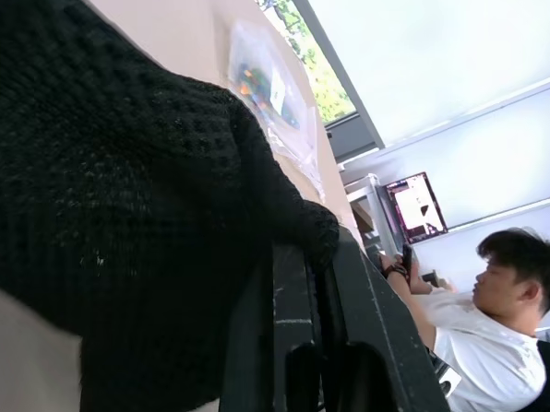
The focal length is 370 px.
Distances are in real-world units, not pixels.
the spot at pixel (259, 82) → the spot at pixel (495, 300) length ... 91.0 cm
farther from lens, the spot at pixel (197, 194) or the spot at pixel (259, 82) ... the spot at pixel (259, 82)
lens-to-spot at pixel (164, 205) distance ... 9.0 cm
